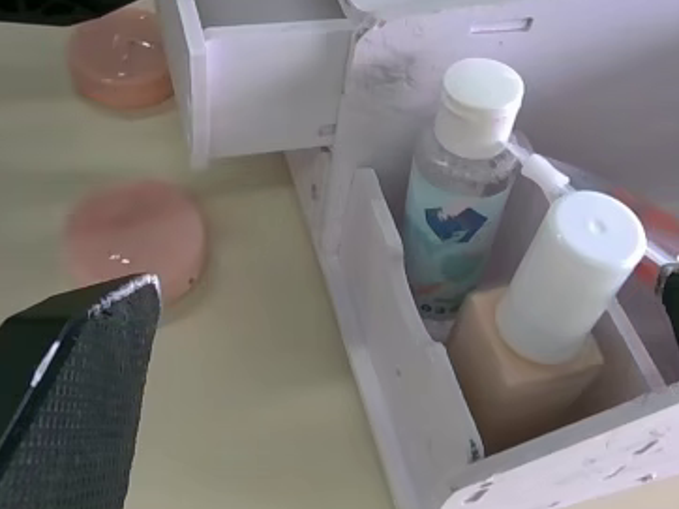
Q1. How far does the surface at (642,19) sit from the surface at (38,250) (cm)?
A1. 22.8 centimeters

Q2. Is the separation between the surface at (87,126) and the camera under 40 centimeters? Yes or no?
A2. yes

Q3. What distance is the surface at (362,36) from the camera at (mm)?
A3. 205 millimeters

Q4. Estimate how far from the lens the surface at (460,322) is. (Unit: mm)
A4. 219 millimeters

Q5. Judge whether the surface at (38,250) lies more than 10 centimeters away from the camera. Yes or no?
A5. yes

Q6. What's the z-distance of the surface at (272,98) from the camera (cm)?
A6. 22.3 centimeters

